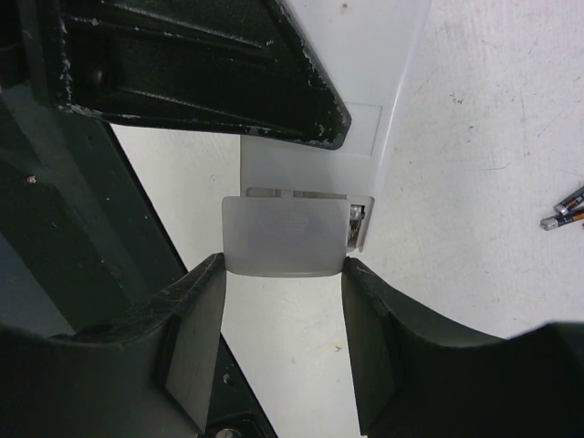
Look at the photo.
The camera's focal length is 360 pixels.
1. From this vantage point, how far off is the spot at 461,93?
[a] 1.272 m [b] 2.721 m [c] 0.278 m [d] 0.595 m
[c] 0.278 m
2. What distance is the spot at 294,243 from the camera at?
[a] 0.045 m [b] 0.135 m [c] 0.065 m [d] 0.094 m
[b] 0.135 m
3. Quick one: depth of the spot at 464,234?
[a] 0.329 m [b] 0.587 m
[a] 0.329 m
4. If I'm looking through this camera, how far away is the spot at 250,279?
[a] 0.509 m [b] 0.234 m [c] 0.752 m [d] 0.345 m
[d] 0.345 m
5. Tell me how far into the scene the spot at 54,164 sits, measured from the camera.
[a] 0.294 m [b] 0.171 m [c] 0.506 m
[a] 0.294 m
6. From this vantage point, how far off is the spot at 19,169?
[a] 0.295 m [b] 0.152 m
[a] 0.295 m
